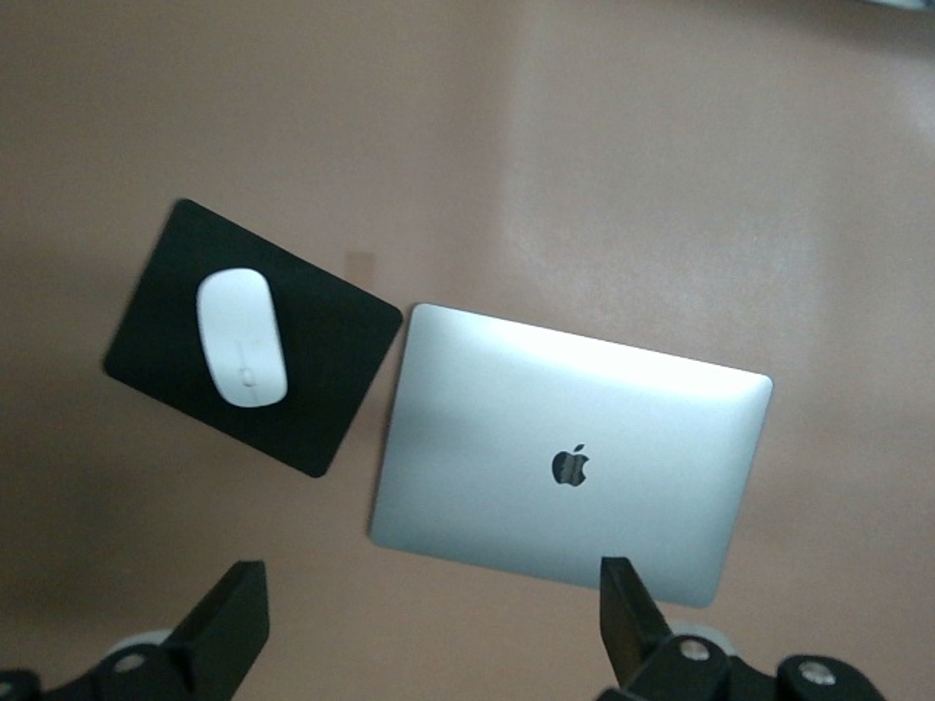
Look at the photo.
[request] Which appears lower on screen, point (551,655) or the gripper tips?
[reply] Point (551,655)
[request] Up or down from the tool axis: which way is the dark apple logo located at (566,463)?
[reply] Down
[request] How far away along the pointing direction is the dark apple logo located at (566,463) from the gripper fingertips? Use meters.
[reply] 0.304m
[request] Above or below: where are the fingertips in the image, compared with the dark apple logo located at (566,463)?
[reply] Below
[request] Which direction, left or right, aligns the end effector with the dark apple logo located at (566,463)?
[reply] Right
